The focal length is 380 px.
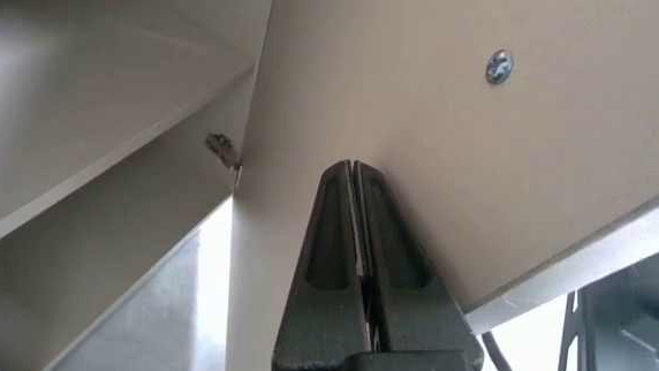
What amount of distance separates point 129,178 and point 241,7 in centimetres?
36.3

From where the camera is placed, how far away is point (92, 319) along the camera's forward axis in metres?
0.512

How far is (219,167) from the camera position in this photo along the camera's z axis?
0.671m

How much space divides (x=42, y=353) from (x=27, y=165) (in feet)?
0.969

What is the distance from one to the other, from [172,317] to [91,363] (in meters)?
0.133

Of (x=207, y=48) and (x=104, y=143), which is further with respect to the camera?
(x=207, y=48)

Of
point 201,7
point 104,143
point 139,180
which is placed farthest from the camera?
point 139,180

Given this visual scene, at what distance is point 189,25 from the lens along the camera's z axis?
50.0cm

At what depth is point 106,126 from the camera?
371 millimetres

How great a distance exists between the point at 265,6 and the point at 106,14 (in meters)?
0.207

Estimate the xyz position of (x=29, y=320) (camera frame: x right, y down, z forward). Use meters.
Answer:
(-0.395, 0.178, 0.480)

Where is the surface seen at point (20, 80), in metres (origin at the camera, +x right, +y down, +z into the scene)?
(-0.310, -0.106, 0.371)

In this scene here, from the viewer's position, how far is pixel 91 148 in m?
0.352

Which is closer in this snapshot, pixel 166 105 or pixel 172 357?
pixel 166 105

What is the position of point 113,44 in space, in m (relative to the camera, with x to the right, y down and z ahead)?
(-0.256, -0.167, 0.443)

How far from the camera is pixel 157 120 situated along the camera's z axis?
39.7 cm

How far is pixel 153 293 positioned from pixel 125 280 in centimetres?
12.8

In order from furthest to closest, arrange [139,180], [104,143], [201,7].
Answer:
[139,180]
[201,7]
[104,143]

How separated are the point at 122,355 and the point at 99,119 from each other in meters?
0.423

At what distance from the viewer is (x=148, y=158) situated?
679mm

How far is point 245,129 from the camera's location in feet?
1.844

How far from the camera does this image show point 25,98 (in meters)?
0.360
